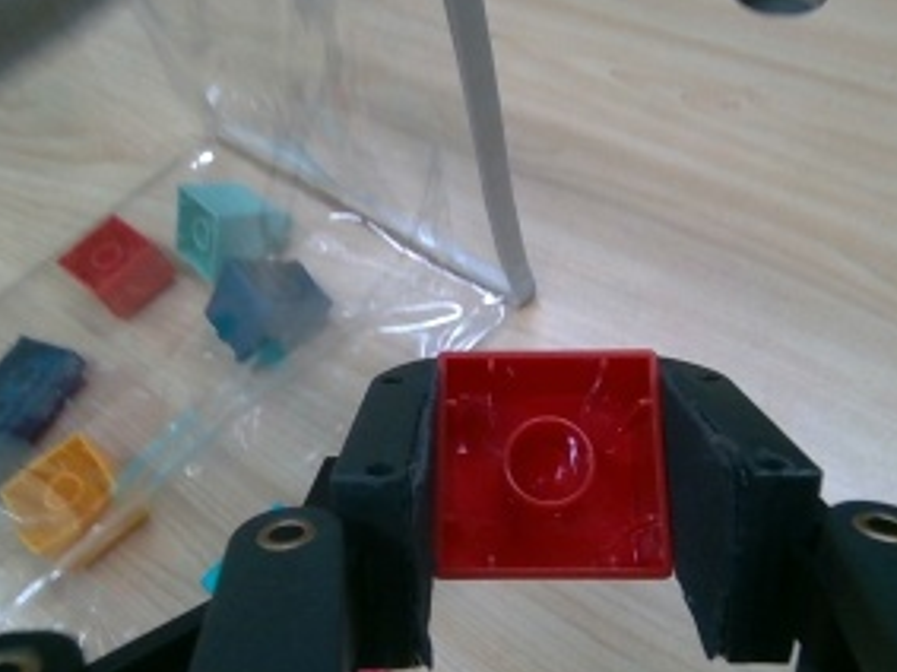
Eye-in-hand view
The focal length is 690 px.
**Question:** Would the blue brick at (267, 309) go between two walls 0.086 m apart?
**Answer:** Yes

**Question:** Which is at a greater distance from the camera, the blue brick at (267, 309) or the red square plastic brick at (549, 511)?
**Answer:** The blue brick

